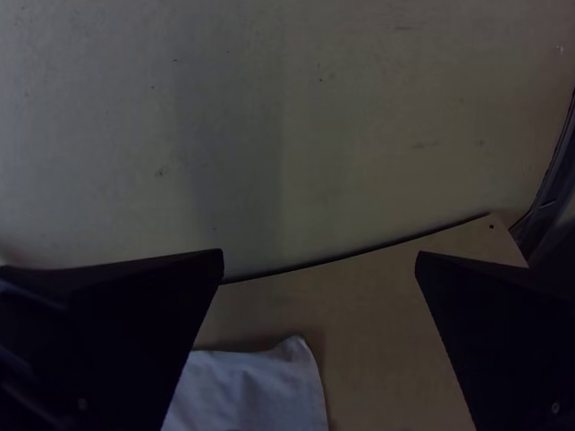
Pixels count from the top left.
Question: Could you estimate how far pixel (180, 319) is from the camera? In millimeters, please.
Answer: 81 mm.

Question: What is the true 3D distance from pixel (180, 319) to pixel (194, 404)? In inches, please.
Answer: 12.1 in.

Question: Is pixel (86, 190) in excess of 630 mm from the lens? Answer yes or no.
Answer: No.

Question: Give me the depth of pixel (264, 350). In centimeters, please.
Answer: 33.6 cm.

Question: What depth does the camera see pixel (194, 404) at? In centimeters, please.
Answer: 30.4 cm.

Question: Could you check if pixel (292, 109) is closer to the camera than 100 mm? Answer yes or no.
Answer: No.

